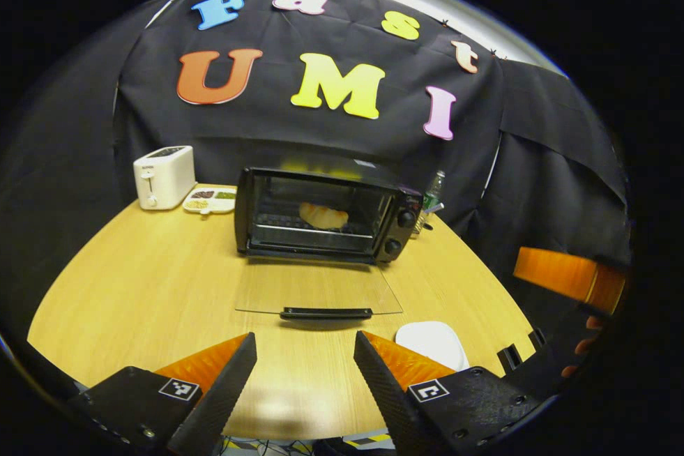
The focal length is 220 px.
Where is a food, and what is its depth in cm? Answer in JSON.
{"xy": [323, 218], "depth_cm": 39.2}
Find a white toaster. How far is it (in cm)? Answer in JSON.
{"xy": [162, 169], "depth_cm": 40.4}
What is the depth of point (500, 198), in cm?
72.4
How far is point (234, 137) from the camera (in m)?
0.612
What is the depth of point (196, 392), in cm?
6.3
